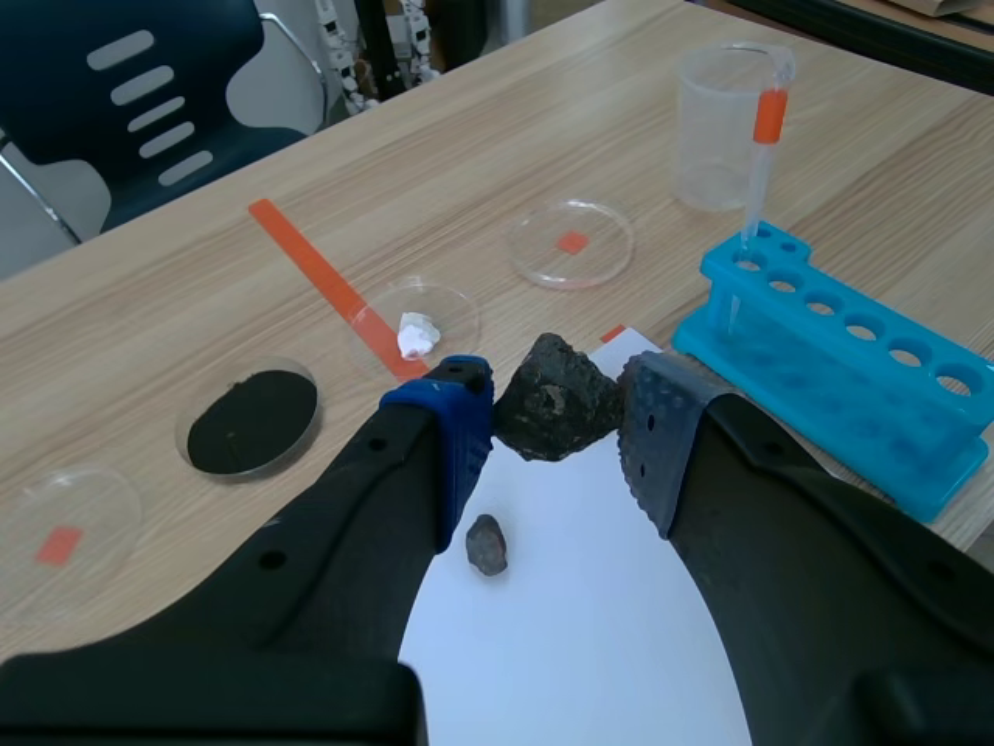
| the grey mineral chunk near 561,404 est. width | 23 millimeters |
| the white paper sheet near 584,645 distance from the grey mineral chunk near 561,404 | 187 millimeters |
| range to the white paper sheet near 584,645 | 274 millimeters |
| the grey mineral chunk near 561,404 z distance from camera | 128 millimeters |
